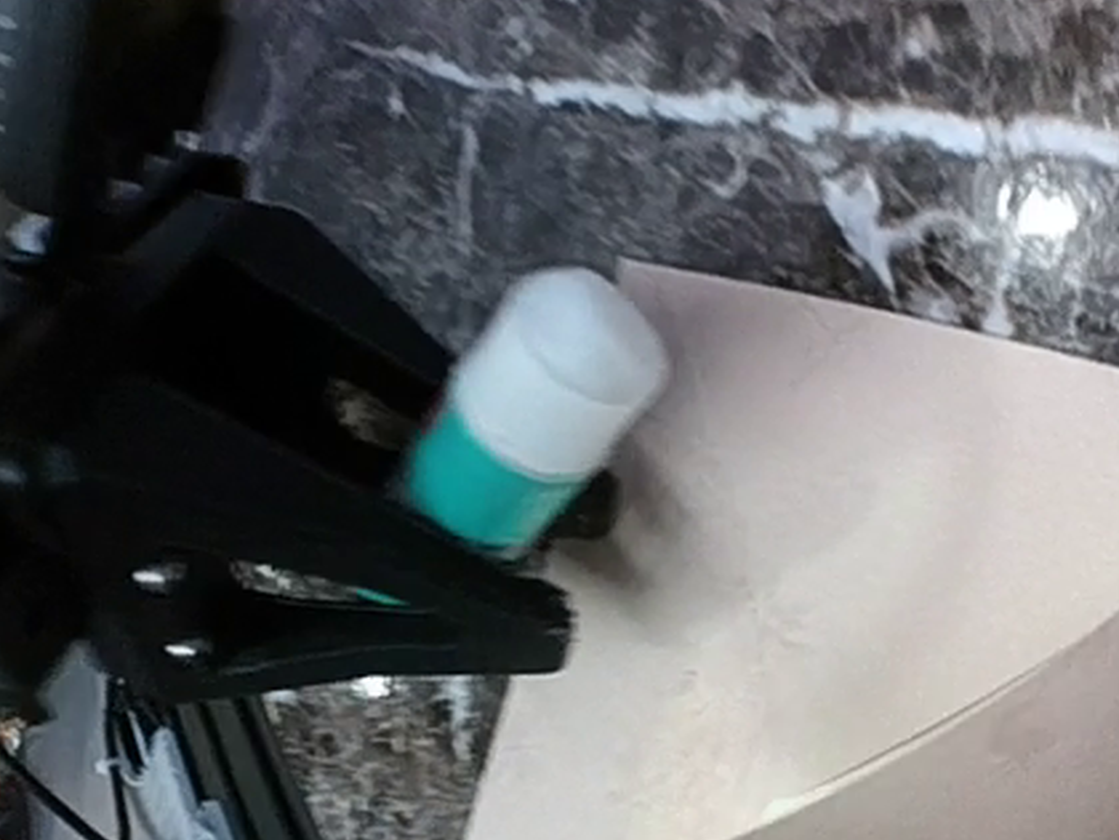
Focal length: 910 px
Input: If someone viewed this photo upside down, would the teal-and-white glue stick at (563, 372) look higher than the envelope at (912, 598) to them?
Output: no
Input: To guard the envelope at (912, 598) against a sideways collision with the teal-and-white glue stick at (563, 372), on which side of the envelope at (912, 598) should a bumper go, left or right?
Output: left
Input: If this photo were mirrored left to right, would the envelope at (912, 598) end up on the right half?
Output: no
